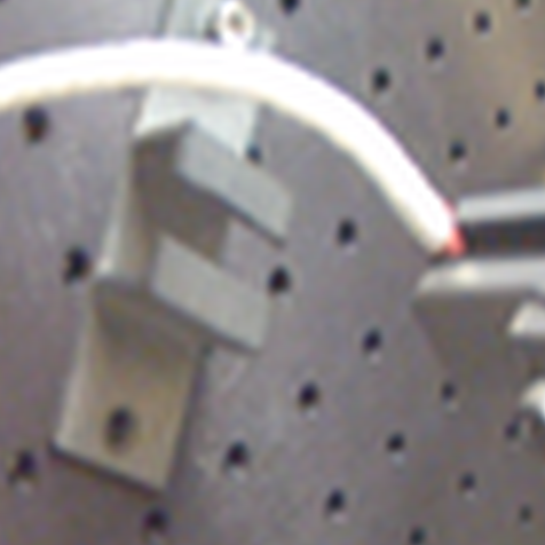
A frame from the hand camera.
Operator: Can you see the slanted metal fixture? Yes or no?
Robot: yes
